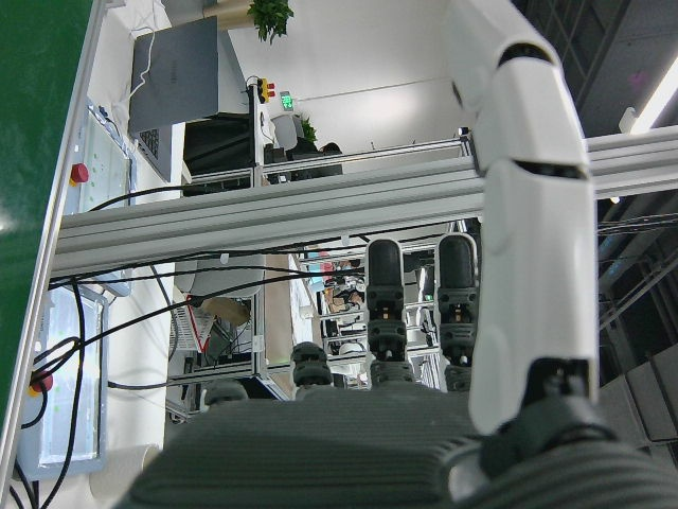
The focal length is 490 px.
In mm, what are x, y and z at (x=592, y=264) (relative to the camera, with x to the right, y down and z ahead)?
(50, 1, 96)

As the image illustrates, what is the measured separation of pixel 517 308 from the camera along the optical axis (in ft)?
0.32

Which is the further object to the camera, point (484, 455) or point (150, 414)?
point (150, 414)

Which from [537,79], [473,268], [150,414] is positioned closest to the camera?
[537,79]

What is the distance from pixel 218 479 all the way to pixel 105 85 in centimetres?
117.2

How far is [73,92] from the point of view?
434mm

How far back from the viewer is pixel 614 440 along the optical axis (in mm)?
88

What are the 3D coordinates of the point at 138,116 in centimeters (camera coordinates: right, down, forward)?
(-48.1, -33.8, 116.8)

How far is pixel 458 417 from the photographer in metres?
0.12

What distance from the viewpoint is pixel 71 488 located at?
2.547 ft

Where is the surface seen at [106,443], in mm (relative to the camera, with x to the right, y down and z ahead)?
(-403, 320, 844)

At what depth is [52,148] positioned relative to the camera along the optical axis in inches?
15.40

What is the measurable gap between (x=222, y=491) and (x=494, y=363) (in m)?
0.06

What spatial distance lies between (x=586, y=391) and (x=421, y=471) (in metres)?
0.04

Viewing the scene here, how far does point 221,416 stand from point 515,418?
65 millimetres

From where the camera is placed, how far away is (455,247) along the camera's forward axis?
0.786ft

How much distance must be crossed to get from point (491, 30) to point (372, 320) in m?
0.14

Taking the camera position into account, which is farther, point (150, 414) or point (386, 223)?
point (150, 414)

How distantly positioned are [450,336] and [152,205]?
416 millimetres

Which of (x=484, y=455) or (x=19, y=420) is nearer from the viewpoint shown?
(x=484, y=455)

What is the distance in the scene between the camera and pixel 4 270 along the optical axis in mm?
318

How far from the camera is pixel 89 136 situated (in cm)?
81.0

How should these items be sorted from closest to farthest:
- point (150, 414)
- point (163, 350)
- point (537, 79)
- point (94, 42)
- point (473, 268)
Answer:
point (537, 79) → point (473, 268) → point (94, 42) → point (150, 414) → point (163, 350)
